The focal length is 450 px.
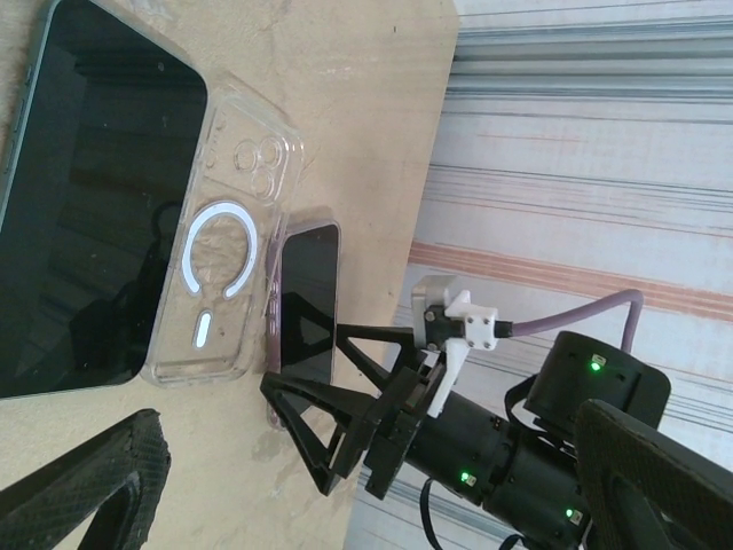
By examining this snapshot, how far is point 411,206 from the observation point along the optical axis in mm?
497

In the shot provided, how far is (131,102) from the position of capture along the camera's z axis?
18.0 cm

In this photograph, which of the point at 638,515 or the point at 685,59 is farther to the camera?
the point at 685,59

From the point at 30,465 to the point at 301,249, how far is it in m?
0.18

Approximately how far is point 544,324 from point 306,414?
0.22m

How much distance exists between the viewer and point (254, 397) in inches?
11.98

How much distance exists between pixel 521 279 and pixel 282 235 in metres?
0.34

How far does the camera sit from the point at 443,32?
0.48 m

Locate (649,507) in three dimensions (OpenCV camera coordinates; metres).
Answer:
(0.049, 0.040, 0.076)

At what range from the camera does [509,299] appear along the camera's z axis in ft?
1.75

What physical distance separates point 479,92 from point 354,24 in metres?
0.30

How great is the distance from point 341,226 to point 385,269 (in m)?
0.11

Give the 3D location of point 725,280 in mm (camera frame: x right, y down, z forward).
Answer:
(371, 8, 450)

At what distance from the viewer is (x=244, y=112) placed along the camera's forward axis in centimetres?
24.6

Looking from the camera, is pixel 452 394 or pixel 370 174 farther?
pixel 370 174

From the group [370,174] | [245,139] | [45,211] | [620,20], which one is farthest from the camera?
[620,20]

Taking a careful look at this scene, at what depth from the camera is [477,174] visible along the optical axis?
1.857ft

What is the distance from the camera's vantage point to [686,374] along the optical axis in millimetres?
455

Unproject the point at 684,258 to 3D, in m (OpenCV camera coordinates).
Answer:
(0.341, -0.014, 0.467)

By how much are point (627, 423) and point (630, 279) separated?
47.8 centimetres

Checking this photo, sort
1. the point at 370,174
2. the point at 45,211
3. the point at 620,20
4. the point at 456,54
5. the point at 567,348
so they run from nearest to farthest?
1. the point at 45,211
2. the point at 567,348
3. the point at 370,174
4. the point at 620,20
5. the point at 456,54

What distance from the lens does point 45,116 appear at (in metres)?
0.15
